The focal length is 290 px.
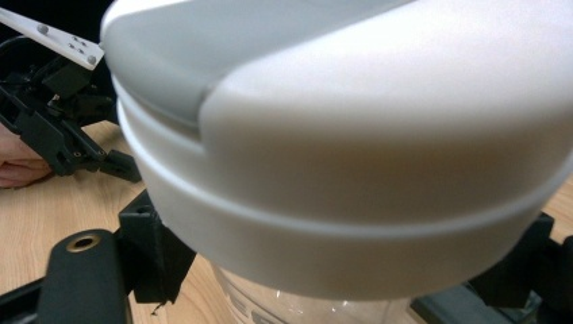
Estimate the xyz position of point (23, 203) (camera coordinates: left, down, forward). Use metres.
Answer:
(0.248, 0.039, 0.275)

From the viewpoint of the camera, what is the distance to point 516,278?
0.074 metres

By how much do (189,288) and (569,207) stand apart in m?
0.330

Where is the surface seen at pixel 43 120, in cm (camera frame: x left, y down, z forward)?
(19.5, -3.3, 23.5)

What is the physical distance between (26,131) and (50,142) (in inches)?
0.81

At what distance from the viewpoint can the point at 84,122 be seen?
305 millimetres

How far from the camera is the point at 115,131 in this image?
0.370 m

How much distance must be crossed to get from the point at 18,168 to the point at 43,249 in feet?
0.302

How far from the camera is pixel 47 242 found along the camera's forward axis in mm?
241

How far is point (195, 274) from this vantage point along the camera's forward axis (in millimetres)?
216

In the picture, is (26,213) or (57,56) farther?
(26,213)

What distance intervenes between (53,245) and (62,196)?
60 millimetres

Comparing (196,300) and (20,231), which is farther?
(20,231)

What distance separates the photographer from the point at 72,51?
23.3cm

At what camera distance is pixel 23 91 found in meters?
0.235

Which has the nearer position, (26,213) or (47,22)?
(47,22)

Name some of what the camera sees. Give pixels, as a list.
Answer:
- lid (350, 135)

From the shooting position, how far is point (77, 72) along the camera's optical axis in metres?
0.252
